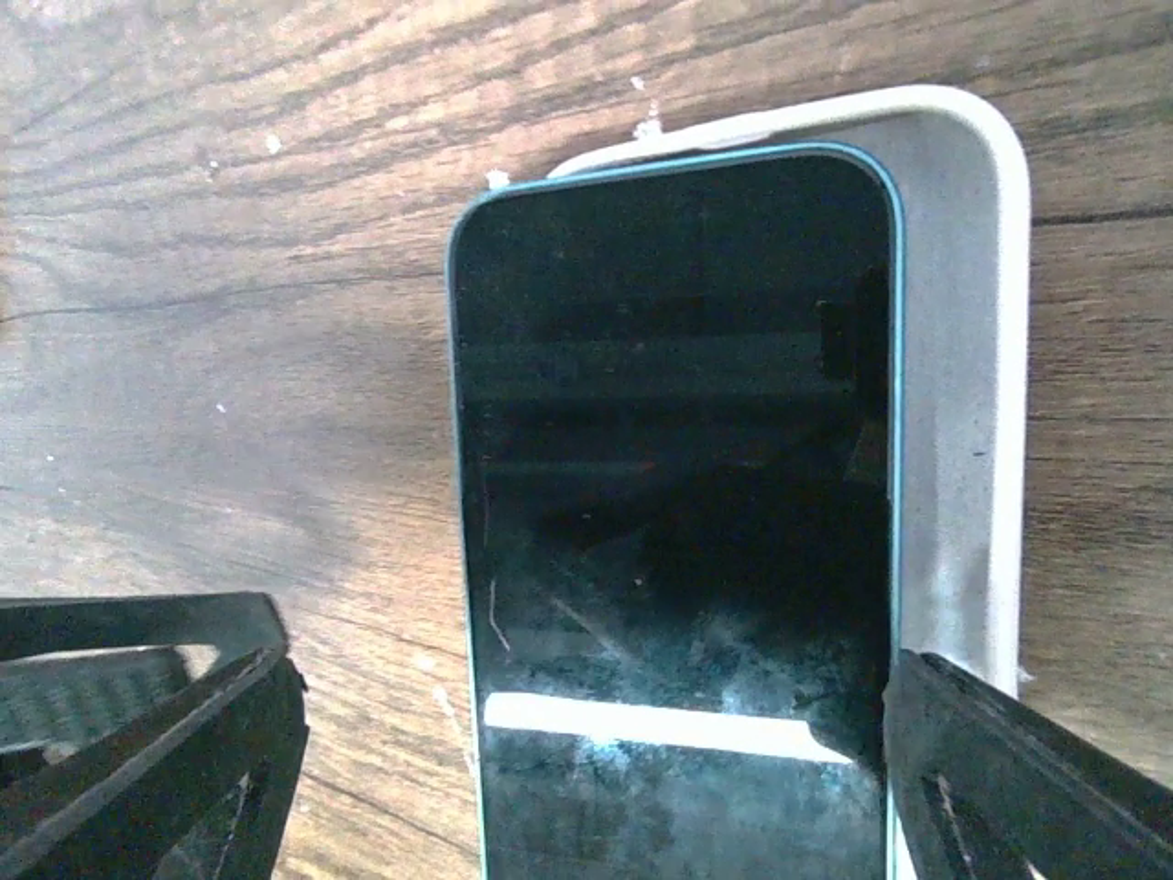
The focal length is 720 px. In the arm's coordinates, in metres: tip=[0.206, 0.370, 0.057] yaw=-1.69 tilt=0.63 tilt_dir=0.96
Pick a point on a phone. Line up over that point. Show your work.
Phone: at (679, 461)
Going straight down, the gripper lands at: (665, 641)
Error right in the picture ≈ 0.002 m
Error up in the picture ≈ 0.029 m
Picture right, in the arm's axes = (cos(yaw), sin(yaw)) = (cos(-1.69), sin(-1.69)) = (-0.119, -0.993)
Picture up, in the arm's axes = (-sin(yaw), cos(yaw)) = (0.993, -0.119)
Move = error right × picture right + error up × picture up = 0.002 × (-0.119, -0.993) + 0.029 × (0.993, -0.119) = (0.029, -0.005) m
Target = tip + move = (0.206, 0.370) + (0.029, -0.005) = (0.235, 0.365) m
Length of the move = √(0.029² + (-0.005)²) = 0.029 m
Lined up before the move (within 0.02 m)? 0.029 ≥ 0.02, so no
